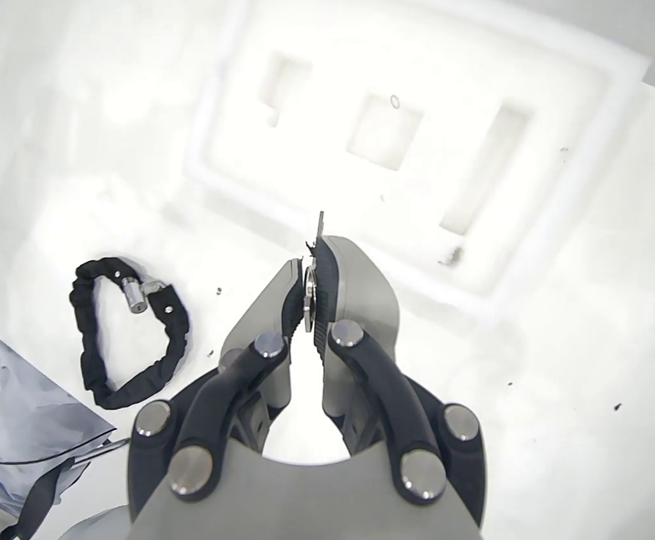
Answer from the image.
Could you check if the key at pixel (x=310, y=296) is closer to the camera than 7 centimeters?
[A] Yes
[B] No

B

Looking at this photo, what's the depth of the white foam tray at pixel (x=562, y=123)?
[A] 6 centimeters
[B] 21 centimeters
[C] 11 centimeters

B

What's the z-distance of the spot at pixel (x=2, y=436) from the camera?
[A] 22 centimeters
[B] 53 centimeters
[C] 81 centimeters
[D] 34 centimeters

B

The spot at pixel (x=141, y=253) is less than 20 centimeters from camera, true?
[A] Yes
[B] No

B

